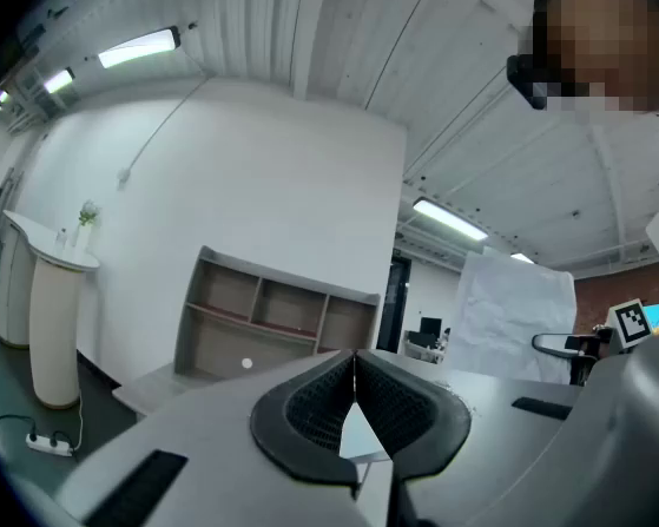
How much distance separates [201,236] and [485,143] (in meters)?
1.949

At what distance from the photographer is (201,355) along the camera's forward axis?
0.612m

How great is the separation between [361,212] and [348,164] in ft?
0.934

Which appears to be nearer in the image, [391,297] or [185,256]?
[185,256]

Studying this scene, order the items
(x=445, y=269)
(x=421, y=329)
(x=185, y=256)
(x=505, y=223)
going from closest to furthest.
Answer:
(x=185, y=256) < (x=505, y=223) < (x=421, y=329) < (x=445, y=269)

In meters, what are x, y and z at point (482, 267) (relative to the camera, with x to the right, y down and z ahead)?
(0.281, 0.006, 0.262)

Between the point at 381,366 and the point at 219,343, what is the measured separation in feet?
2.564

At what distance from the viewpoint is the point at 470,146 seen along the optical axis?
40.20 inches

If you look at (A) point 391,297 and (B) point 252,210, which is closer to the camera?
(B) point 252,210

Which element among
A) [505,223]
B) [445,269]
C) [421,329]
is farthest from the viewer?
[445,269]

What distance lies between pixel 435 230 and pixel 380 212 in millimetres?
1714

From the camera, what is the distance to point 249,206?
0.735m

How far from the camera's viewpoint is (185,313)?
1.963 feet

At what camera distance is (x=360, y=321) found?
747 millimetres

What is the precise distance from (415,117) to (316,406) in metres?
1.565

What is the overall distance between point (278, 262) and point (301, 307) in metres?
0.209

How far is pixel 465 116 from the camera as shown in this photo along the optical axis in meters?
0.833

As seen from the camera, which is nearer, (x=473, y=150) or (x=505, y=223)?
(x=473, y=150)

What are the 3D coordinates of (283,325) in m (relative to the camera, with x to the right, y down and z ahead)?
(-0.190, 0.255, 0.704)

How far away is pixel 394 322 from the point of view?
289.6 centimetres

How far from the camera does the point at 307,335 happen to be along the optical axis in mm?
627

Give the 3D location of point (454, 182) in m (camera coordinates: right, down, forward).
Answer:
(1.196, -0.800, 1.404)

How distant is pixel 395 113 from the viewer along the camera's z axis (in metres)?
0.994
